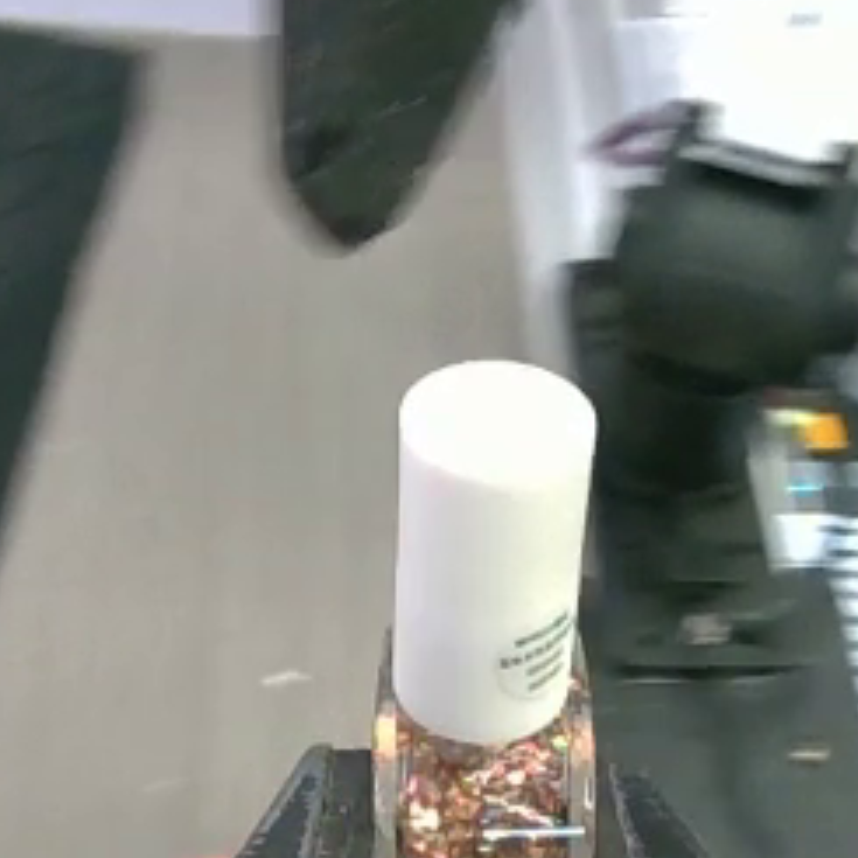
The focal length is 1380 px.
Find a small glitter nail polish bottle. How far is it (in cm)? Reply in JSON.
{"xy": [485, 747], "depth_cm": 11.8}
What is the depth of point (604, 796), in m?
0.13
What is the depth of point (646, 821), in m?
0.12
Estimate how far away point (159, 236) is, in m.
0.56
